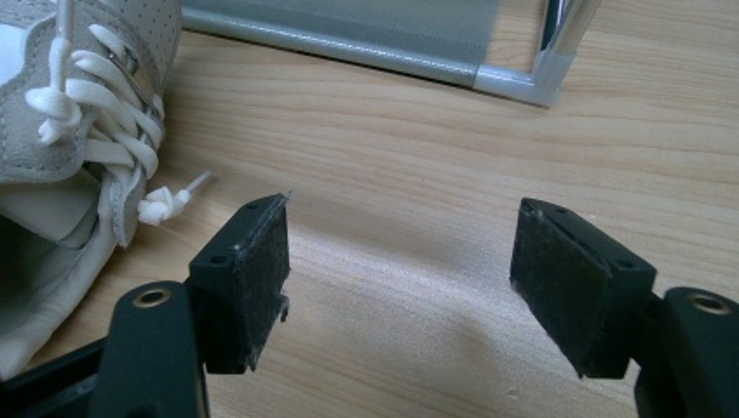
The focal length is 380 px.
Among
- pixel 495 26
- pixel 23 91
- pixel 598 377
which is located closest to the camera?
pixel 598 377

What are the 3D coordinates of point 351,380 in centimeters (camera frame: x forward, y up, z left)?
(11.2, -5.1, 0.5)

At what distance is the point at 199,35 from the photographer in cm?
19.6

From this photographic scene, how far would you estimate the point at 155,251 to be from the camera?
135 mm

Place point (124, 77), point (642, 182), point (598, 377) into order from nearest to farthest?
point (598, 377), point (124, 77), point (642, 182)

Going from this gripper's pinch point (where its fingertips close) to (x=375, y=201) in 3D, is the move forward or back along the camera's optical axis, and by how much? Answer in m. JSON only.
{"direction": "forward", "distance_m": 0.032}

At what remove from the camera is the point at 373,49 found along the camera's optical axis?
18.0 cm

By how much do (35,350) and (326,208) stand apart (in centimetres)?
9.7

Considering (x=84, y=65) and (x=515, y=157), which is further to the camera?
(x=515, y=157)

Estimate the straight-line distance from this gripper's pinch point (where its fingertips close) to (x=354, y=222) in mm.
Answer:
31

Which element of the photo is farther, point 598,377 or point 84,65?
point 84,65

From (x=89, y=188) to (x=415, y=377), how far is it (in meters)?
0.115

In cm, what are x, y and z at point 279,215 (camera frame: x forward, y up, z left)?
(9.2, -0.2, 2.2)

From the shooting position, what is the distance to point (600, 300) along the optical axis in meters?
0.067

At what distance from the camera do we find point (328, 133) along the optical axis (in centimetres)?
16.2

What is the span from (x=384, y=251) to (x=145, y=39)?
0.111 metres

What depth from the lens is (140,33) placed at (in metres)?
0.127

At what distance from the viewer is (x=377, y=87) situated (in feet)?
0.578

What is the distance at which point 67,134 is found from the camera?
0.306 feet

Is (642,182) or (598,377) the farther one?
(642,182)

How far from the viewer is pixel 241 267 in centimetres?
6.8

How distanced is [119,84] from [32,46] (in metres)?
0.021

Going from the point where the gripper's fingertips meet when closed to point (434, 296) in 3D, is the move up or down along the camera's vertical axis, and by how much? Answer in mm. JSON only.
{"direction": "down", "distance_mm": 23}

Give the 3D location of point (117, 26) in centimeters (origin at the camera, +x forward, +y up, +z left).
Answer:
(11.8, 5.7, 7.9)

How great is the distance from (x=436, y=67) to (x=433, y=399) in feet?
0.447

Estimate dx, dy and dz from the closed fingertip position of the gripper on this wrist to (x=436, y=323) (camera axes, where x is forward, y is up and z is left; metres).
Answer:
(0.008, -0.030, -0.013)
